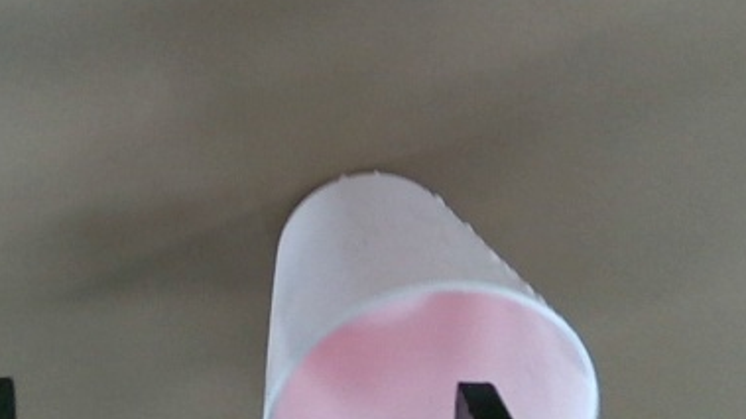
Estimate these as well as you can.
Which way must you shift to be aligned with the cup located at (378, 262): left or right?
right
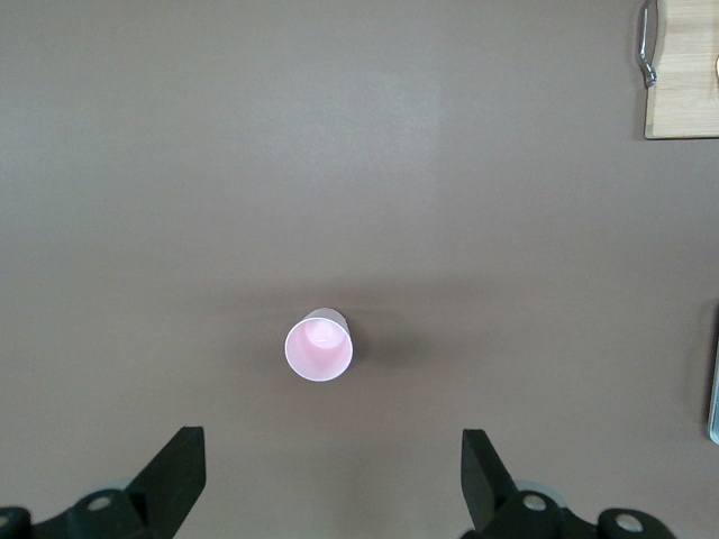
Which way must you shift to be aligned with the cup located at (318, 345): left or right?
left
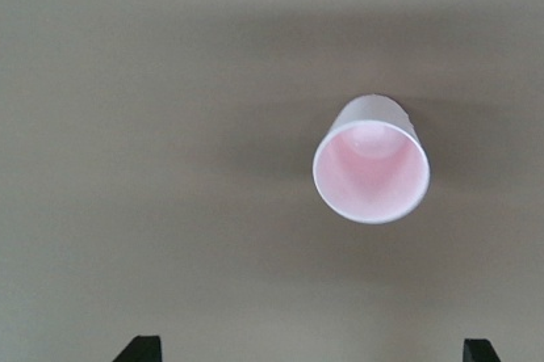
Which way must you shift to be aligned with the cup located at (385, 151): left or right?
right
